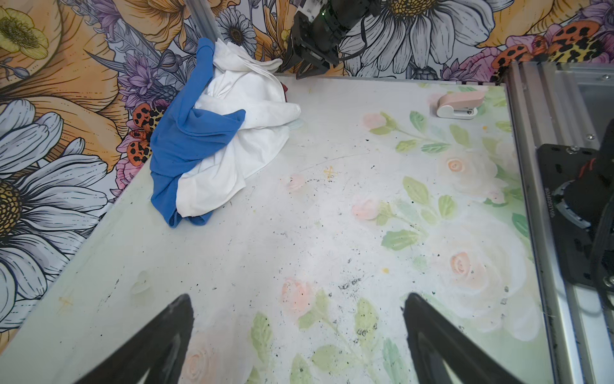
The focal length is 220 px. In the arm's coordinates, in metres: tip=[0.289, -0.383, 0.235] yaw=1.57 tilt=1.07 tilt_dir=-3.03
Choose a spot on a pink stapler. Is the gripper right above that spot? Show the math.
Pink stapler: at (457, 106)
Spot straight below the gripper: (333, 329)
Offset right in the image ≈ 0.256 m
Offset up in the image ≈ 0.314 m
Image right, in the arm's axes = (cos(yaw), sin(yaw)) = (cos(1.57), sin(1.57)) = (0.001, 1.000)
Image up, in the arm's axes = (-sin(yaw), cos(yaw)) = (-1.000, 0.001)
Move = offset right × image right + offset up × image up = 0.256 × (0.001, 1.000) + 0.314 × (-1.000, 0.001) = (-0.314, 0.256) m
New position = tip + move = (0.289, -0.383) + (-0.314, 0.256) = (-0.025, -0.127) m
Length of the move = √((-0.314)² + 0.256²) = 0.405 m
Lined up (within 0.02 m)? 0.405 ≥ 0.02, so no
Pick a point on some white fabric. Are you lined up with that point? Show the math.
White fabric: at (244, 87)
Spot straight below the gripper: (333, 329)
Offset right in the image ≈ -0.123 m
Offset up in the image ≈ 0.360 m
Image right, in the arm's axes = (cos(yaw), sin(yaw)) = (cos(1.57), sin(1.57)) = (0.001, 1.000)
Image up, in the arm's axes = (-sin(yaw), cos(yaw)) = (-1.000, 0.001)
Move = offset right × image right + offset up × image up = -0.123 × (0.001, 1.000) + 0.360 × (-1.000, 0.001) = (-0.360, -0.123) m
New position = tip + move = (0.289, -0.383) + (-0.360, -0.123) = (-0.071, -0.506) m
Length of the move = √((-0.360)² + (-0.123)²) = 0.380 m
Lined up (within 0.02 m)? 0.380 ≥ 0.02, so no
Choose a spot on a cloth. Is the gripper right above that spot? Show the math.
Cloth: at (192, 132)
Spot straight below the gripper: (333, 329)
Offset right in the image ≈ -0.214 m
Offset up in the image ≈ 0.280 m
Image right, in the arm's axes = (cos(yaw), sin(yaw)) = (cos(1.57), sin(1.57)) = (0.001, 1.000)
Image up, in the arm's axes = (-sin(yaw), cos(yaw)) = (-1.000, 0.001)
Move = offset right × image right + offset up × image up = -0.214 × (0.001, 1.000) + 0.280 × (-1.000, 0.001) = (-0.280, -0.214) m
New position = tip + move = (0.289, -0.383) + (-0.280, -0.214) = (0.009, -0.597) m
Length of the move = √((-0.280)² + (-0.214)²) = 0.352 m
Lined up (within 0.02 m)? 0.352 ≥ 0.02, so no
